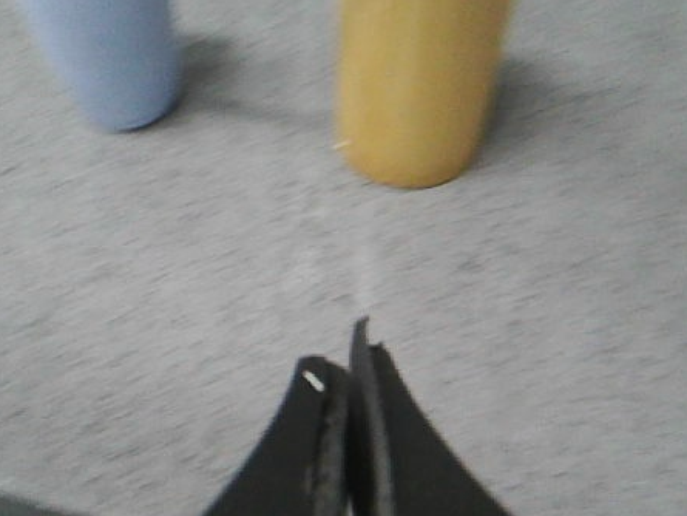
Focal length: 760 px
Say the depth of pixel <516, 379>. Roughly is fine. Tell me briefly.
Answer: About 331 mm from the camera.
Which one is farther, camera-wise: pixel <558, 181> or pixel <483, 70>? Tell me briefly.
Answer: Pixel <558, 181>.
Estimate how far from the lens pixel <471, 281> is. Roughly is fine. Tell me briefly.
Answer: About 360 mm from the camera.
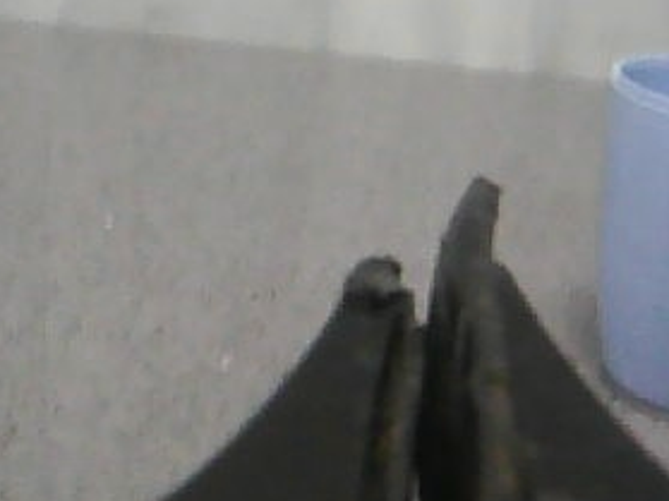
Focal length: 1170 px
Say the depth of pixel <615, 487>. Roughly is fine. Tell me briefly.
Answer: About 77 mm from the camera.
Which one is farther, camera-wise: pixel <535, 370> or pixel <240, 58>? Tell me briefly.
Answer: Pixel <240, 58>.
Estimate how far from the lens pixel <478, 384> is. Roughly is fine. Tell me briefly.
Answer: About 92 mm from the camera.
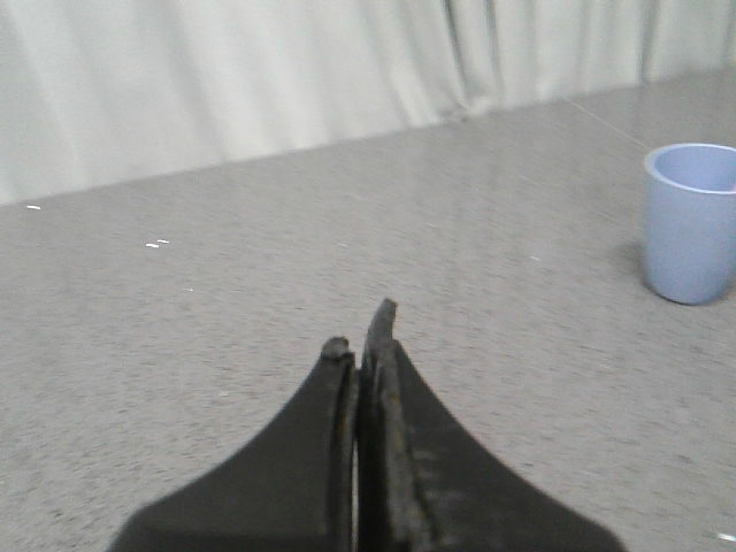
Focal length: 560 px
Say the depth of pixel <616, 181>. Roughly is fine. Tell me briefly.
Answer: About 614 mm from the camera.
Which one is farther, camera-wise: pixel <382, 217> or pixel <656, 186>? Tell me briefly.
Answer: Pixel <382, 217>.
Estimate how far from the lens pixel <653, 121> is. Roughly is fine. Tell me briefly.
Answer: About 727 mm from the camera.
